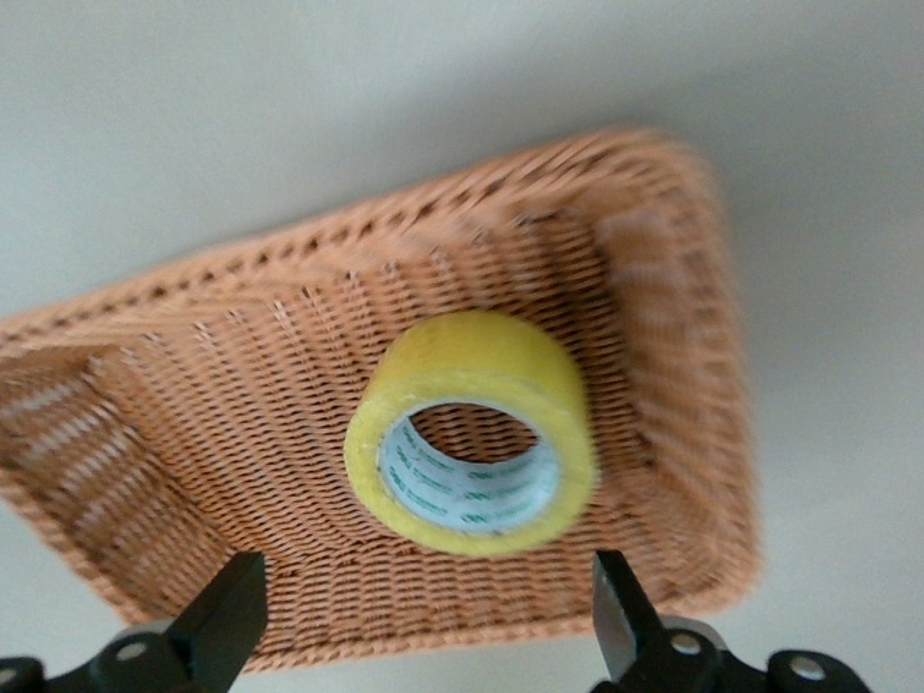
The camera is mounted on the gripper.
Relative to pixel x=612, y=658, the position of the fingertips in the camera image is higher.
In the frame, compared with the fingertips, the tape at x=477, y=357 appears higher.
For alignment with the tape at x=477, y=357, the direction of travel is right.
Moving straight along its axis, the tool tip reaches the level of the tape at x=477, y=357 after 69 mm.
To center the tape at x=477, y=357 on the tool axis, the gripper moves 15 mm to the right and 55 mm up.
